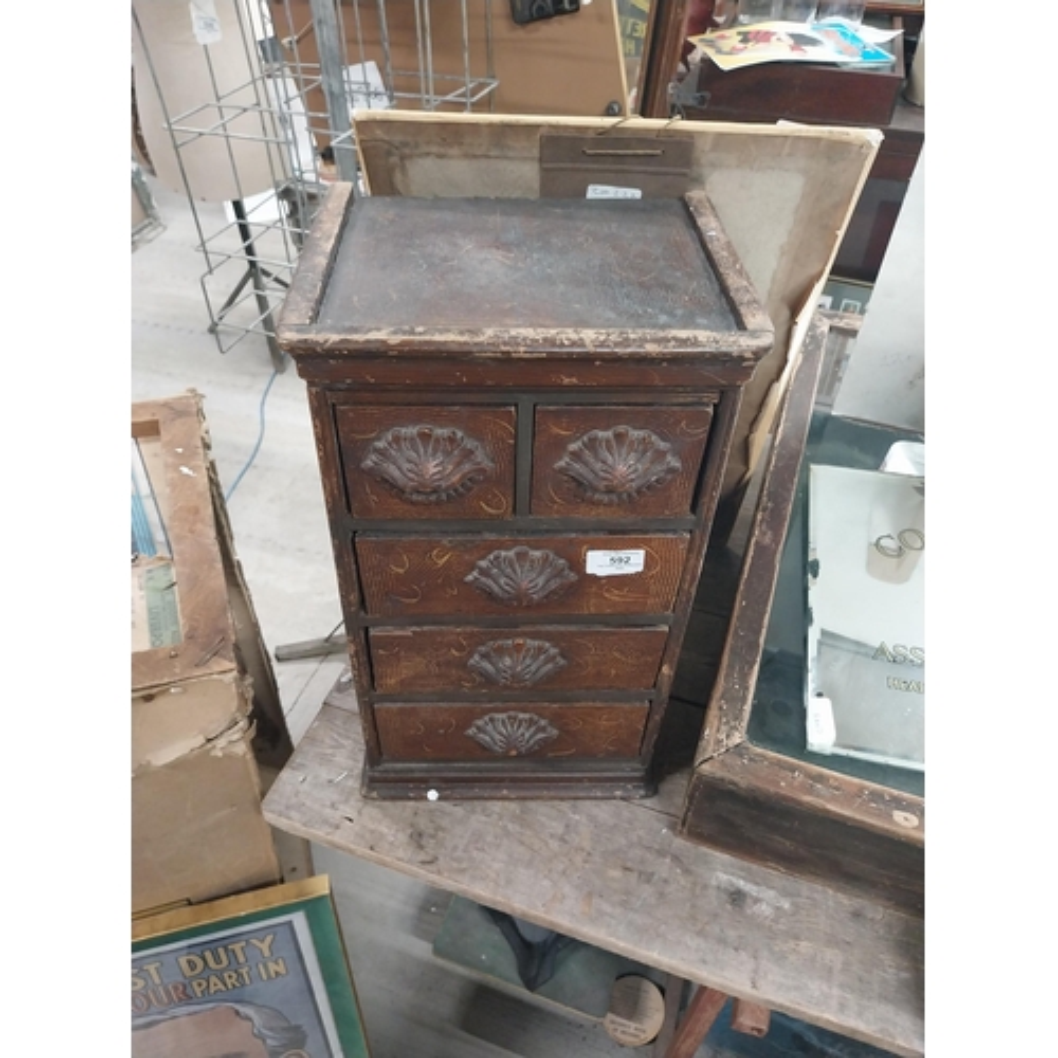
Query: Distance of the glass display cabinet at [779, 661] from the lens, in cm?
Result: 102.0cm
Query: Distance of the cardboard box at [191, 682] from the lens, in cm?
Result: 95.0cm
Query: Distance of point [400, 417] from the lens, in cm?
Result: 79.7cm
Query: Distance of the carved rosette at [428, 462] from the lens, in cm?
Result: 81.3cm
